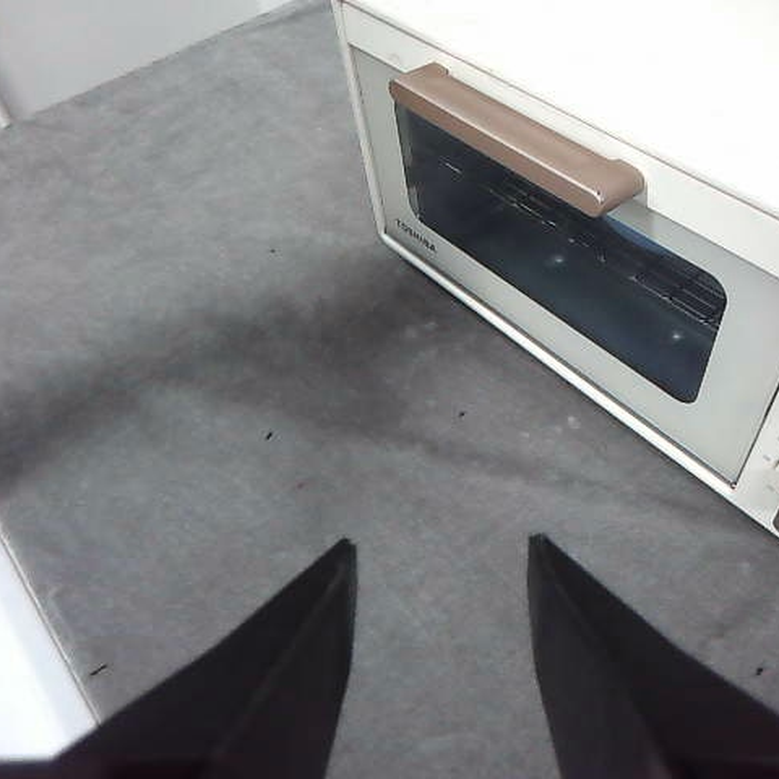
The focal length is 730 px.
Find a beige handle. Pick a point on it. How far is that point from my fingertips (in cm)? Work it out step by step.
Where the fingertips would meet: pixel (443, 562), depth ≈ 12.3 cm
Beige handle: pixel (593, 182), depth ≈ 29.2 cm
Ahead = object depth - fingertip depth = 29.2 - 12.3 = 16.9 cm
Right of the fingertips ≈ 6.1 cm
Down from the fingertips ≈ -11.1 cm
Total distance = √(ahead² + right² + down²) = √(16.9² + 6.1² + (-11.1)²) = 21.1 cm
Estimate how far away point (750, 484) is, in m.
0.357
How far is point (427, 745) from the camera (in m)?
0.348
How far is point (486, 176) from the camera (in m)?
0.397
